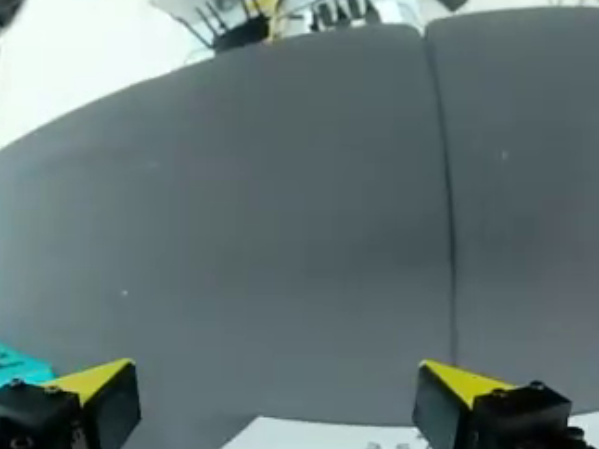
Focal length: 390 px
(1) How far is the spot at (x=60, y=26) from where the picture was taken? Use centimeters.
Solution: 172.7 cm.
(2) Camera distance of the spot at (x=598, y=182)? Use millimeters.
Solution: 266 mm.
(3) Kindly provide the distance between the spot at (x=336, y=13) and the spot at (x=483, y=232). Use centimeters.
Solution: 90.6 cm.
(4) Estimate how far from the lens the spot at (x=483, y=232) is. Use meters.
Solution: 0.306 m.
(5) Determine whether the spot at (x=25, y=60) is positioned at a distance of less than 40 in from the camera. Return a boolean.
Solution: False
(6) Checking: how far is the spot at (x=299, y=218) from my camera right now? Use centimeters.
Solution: 36.6 cm.
